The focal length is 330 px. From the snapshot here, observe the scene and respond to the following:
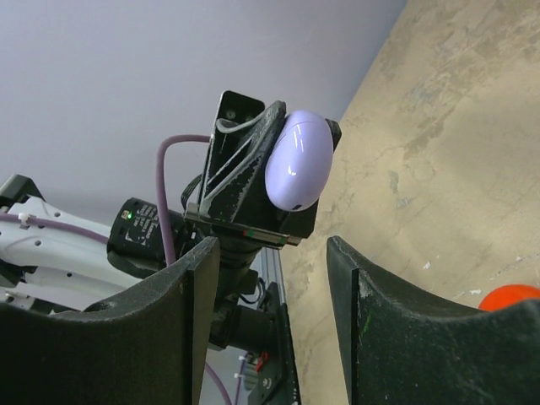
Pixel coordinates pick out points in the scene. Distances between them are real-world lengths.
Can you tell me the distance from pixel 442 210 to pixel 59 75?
680 millimetres

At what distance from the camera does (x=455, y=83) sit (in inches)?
13.65

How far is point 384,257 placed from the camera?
345 millimetres

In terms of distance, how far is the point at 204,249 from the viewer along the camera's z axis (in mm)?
122

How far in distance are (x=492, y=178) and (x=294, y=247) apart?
38.6 centimetres

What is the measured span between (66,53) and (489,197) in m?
0.695

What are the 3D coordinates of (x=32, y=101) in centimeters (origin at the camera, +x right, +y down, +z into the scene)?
(-46.4, -20.1, 62.4)

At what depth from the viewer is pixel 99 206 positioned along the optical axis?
0.728m

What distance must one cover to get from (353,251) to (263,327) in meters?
0.413

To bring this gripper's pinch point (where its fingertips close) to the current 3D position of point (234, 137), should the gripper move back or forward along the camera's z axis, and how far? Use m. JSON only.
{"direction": "forward", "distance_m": 0.081}

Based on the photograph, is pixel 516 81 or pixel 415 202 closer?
pixel 516 81

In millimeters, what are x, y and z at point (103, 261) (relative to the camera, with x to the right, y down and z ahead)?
(-177, 56, 337)

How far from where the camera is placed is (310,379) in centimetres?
38.5

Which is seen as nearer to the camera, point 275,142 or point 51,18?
point 275,142

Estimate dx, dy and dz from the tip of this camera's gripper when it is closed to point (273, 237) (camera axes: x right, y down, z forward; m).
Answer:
(0.000, 0.004, 0.066)

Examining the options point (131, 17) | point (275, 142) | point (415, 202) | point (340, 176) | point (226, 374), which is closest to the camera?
point (275, 142)

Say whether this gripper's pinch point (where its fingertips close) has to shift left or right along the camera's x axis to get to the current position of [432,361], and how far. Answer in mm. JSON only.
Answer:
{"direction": "right", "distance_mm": 28}

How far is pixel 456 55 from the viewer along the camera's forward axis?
365mm

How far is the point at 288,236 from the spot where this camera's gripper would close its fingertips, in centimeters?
6.7

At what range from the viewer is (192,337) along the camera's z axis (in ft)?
0.324

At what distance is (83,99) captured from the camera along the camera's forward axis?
629 millimetres

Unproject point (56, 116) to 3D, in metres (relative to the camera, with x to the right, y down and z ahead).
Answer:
(-0.427, -0.177, 0.639)

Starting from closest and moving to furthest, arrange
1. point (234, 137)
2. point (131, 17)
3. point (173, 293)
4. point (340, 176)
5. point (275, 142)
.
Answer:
1. point (173, 293)
2. point (275, 142)
3. point (234, 137)
4. point (340, 176)
5. point (131, 17)

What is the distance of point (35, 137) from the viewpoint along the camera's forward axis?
654 millimetres

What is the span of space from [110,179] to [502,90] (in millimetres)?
691

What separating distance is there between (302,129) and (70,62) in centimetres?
63.8

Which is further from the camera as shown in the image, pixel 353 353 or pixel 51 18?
pixel 51 18
